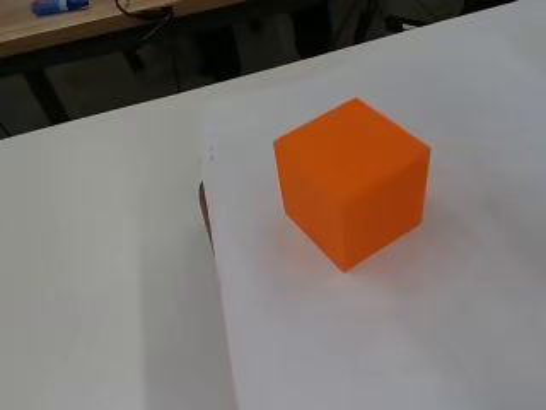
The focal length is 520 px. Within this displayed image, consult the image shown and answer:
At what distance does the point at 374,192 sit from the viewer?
0.713 ft

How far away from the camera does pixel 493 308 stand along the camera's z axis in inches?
8.71

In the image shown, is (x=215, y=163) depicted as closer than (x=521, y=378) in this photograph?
No

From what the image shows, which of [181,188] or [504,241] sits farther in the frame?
[181,188]

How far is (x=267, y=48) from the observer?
4.800ft

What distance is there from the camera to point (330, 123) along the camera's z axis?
24.1 cm

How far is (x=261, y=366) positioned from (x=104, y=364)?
0.162 metres

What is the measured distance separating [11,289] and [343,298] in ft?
0.911

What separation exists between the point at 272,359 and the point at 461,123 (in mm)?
174

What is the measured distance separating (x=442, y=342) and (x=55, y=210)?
0.346 meters

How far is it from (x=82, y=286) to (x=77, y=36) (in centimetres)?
70.6

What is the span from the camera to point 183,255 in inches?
15.47

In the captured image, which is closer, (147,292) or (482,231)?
(482,231)

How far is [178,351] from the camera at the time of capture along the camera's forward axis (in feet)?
1.111

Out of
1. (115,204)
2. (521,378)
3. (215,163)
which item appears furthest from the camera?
(115,204)

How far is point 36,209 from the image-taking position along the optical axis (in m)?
0.447

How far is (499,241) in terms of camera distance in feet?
0.795

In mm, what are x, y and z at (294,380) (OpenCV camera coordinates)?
(8, 72, 214)

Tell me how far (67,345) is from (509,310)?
0.911 ft

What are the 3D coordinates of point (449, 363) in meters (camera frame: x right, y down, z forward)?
(0.069, 0.063, 0.208)

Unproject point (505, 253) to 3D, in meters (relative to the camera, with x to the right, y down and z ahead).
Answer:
(0.105, 0.022, 0.238)

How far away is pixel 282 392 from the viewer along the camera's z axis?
21.2 centimetres

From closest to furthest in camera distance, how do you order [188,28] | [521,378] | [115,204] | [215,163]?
[521,378] → [215,163] → [115,204] → [188,28]
